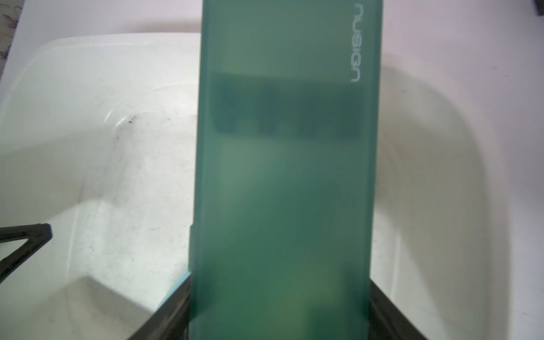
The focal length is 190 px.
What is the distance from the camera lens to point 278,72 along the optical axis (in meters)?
0.07

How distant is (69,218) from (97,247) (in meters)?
0.05

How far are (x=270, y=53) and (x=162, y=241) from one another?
0.21 meters

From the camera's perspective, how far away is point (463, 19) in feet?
0.53

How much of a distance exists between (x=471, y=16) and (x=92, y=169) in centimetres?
40.9

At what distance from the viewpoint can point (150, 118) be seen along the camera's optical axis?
215 mm

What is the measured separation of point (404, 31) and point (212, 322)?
0.787 feet

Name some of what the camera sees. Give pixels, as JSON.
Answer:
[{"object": "case", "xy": [285, 176]}]

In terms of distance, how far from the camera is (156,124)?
0.21 m

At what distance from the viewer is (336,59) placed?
71 mm

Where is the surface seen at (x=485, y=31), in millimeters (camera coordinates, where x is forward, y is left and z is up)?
(157, -177, 106)

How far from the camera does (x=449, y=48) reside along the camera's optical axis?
0.16 meters

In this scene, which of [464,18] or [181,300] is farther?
[464,18]

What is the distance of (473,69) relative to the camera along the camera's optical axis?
155 mm

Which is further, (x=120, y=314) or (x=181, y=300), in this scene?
(x=120, y=314)

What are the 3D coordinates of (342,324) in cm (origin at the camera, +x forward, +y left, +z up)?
(6.5, -2.4, -5.0)

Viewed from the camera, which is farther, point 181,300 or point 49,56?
point 49,56

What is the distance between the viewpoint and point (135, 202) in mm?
213
